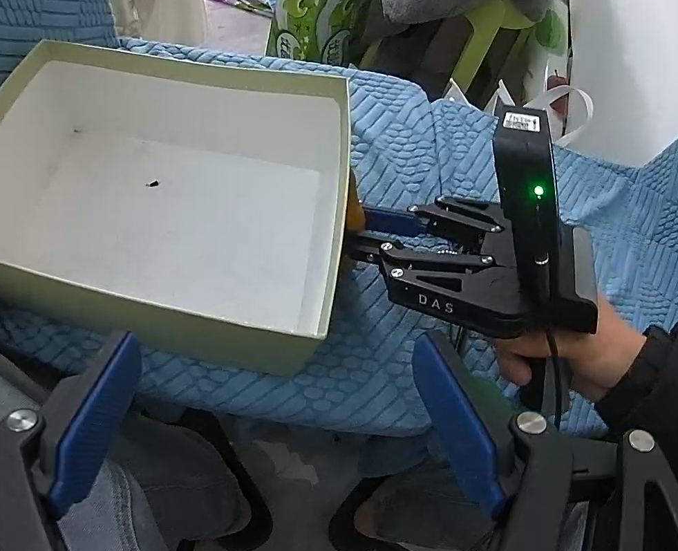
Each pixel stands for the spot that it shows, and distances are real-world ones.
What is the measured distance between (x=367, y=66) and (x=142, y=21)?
0.520 metres

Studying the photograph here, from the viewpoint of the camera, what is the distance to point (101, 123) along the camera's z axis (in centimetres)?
30.3

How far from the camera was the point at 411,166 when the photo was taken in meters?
0.381

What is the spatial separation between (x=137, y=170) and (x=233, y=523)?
44.5 centimetres

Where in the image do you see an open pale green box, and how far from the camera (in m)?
[171,66], 0.243 m

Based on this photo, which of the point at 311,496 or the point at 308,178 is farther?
the point at 311,496

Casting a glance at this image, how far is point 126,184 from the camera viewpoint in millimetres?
306

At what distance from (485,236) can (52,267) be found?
0.997ft

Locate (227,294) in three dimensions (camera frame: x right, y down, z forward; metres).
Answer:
(-0.078, 0.014, 0.293)

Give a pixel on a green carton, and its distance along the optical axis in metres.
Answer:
(323, 3), 0.669 metres

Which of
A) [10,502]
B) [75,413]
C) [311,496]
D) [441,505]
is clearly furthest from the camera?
[311,496]

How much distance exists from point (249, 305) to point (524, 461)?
0.790 feet

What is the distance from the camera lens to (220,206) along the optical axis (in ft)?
1.044

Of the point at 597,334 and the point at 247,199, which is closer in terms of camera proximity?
the point at 597,334

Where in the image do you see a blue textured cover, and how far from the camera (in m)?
(420, 155), 0.381 m

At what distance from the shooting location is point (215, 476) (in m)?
0.461

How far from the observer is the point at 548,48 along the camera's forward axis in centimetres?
71.2

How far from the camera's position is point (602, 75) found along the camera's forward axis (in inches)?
25.56

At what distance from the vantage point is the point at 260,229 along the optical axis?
12.58 inches

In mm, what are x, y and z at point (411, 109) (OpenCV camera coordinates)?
(78, -166, 406)
